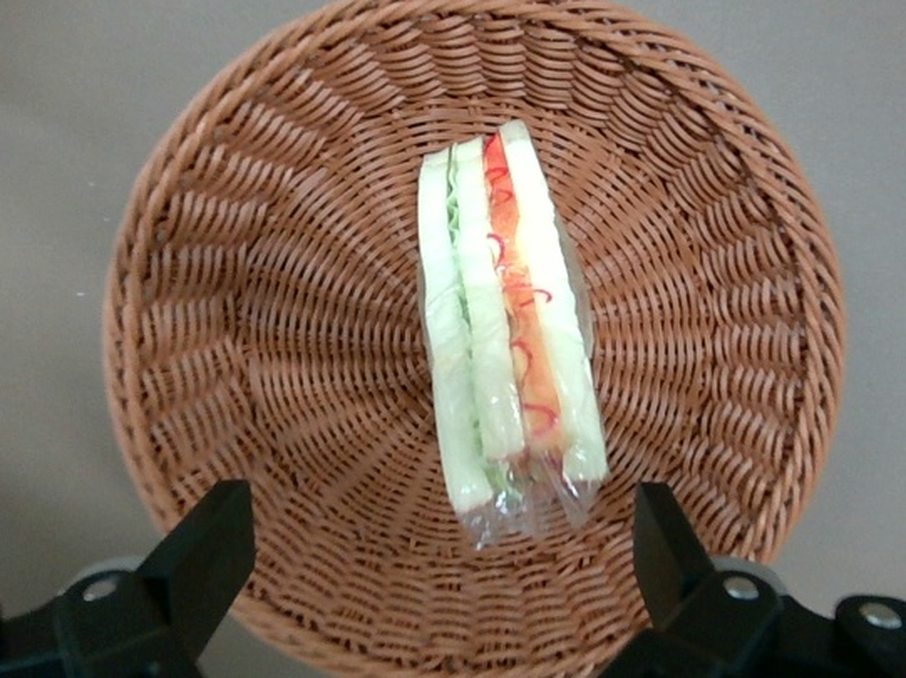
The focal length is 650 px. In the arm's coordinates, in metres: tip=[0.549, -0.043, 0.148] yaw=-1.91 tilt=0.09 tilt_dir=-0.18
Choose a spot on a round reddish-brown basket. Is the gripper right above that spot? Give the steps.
Round reddish-brown basket: pixel (258, 210)
Where the gripper would land: (460, 435)
Gap right in the picture ≈ -0.091 m
Gap up in the picture ≈ 0.075 m
Picture right, in the arm's axes = (cos(yaw), sin(yaw)) = (cos(-1.91), sin(-1.91)) = (-0.333, -0.943)
Picture up, in the arm's axes = (-sin(yaw), cos(yaw)) = (0.943, -0.333)
Move = gap right × picture right + gap up × picture up = -0.091 × (-0.333, -0.943) + 0.075 × (0.943, -0.333) = (0.101, 0.061) m
Goal = tip + move = (0.549, -0.043) + (0.101, 0.061) = (0.650, 0.018) m
Length of the move = √(0.101² + 0.061²) = 0.118 m
Lined up (within 0.02 m)? 0.118 ≥ 0.02, so no
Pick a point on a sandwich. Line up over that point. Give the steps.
Sandwich: pixel (509, 327)
Where the gripper would land: (460, 435)
Gap right in the picture ≈ 0.017 m
Gap up in the picture ≈ 0.034 m
Picture right, in the arm's axes = (cos(yaw), sin(yaw)) = (cos(-1.91), sin(-1.91)) = (-0.333, -0.943)
Picture up, in the arm's axes = (-sin(yaw), cos(yaw)) = (0.943, -0.333)
Move = gap right × picture right + gap up × picture up = 0.017 × (-0.333, -0.943) + 0.034 × (0.943, -0.333) = (0.026, -0.027) m
Goal = tip + move = (0.549, -0.043) + (0.026, -0.027) = (0.575, -0.070) m
Length of the move = √(0.026² + (-0.027)²) = 0.037 m
Lined up to begin with (within 0.02 m)? 0.037 ≥ 0.02, so no
